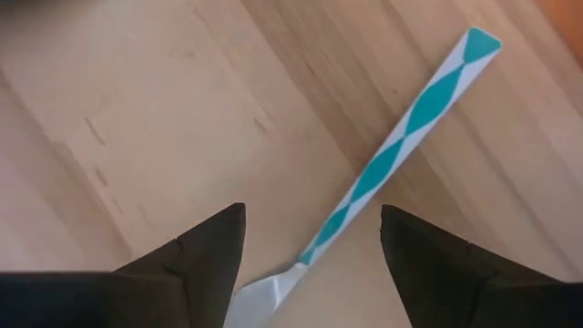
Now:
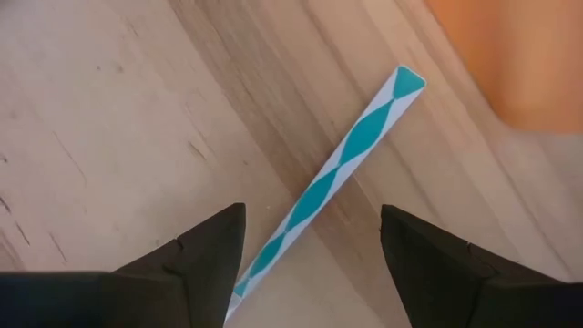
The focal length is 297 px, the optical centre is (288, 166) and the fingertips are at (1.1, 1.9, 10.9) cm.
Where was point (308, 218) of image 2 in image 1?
[372, 190]
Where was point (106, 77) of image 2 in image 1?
[179, 64]
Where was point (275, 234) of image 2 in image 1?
[340, 205]
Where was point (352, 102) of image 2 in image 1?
[416, 70]
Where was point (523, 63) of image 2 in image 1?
out of view
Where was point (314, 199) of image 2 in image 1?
[379, 172]
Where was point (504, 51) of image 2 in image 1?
out of view
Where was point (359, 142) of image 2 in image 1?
[425, 112]
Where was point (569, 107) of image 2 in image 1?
out of view
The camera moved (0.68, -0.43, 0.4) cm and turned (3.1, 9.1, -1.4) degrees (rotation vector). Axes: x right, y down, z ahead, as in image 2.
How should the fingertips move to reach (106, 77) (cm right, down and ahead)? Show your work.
Same point in image 1: (179, 64)
Lens distortion: small, but there's too little parallax to triangulate reliably
Depth by eye: about 12.3 cm
Right of the camera: about -7.7 cm
Down from the camera: about -3.7 cm
Offset = (right, down, depth) - fingertips = (-7.7, -3.7, 12.3) - (1.1, 1.9, 10.9) = (-8.8, -5.6, 1.4) cm
Between the fingers? no
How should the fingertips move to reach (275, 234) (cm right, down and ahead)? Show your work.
Same point in image 1: (340, 205)
Lens distortion: small
Without the rotation = (340, 205) rotated by (-3.1, -9.1, 1.4) degrees = (291, 221)
Parallax in x = 291 - 275 = 16 px
Pixels from centre = 291 - 288 = 3 px
Depth = (focal length * move right - pixels from centre * move ahead) / parallax = (297 * 0.68 - 3 * 0.4) / 16 = (201.96 - 1.2) / 16 = 200.76 / 16 = 12.5 cm
Right of the camera = (x - centre x) * depth / focal length = (275 - 288) * 12.5 / 297 = -0.5 cm
Down from the camera = (y - centre y) * depth / focal length = (234 - 166) * 12.5 / 297 = 2.9 cm
Offset = (right, down, depth) - fingertips = (-0.5, 2.9, 12.5) - (1.1, 1.9, 10.9) = (-1.6, 1.0, 1.6) cm
Between the fingers? maybe
